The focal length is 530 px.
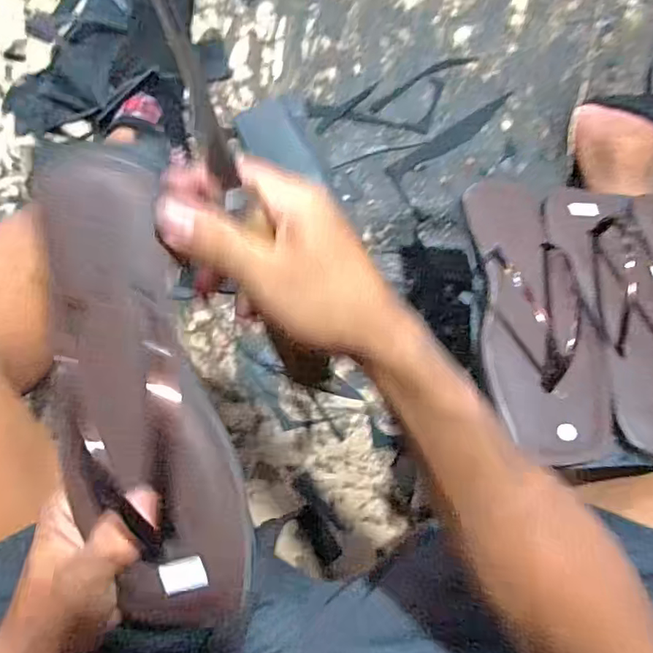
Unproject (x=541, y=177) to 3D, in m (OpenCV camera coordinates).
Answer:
(0.253, -0.175, 0.619)

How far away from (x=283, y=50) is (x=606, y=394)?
1.719ft

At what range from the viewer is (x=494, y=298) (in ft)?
1.40

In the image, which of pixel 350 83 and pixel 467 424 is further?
pixel 350 83

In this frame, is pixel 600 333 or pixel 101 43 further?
pixel 101 43

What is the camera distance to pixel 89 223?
259 millimetres

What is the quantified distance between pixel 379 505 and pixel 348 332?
0.39 meters

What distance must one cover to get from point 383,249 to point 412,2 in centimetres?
30.7

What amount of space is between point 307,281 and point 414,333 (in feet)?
0.20

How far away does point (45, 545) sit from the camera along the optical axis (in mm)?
277

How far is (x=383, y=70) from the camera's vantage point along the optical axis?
2.080 ft

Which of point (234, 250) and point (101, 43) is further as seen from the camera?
point (101, 43)

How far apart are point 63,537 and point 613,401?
0.38 metres

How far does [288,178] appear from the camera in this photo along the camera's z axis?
0.906 feet

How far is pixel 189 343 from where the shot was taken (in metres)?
0.60

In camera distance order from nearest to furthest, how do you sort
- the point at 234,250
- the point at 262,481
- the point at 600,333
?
the point at 234,250 < the point at 600,333 < the point at 262,481

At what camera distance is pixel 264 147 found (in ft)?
2.02

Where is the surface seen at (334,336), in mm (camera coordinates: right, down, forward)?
(4, 5, 266)

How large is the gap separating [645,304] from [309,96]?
1.413 feet

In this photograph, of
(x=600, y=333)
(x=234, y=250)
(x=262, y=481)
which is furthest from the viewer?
(x=262, y=481)

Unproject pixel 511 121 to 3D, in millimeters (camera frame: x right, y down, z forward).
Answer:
(221, -245, 628)

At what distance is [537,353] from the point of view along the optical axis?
394mm

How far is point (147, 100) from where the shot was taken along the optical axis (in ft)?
1.77
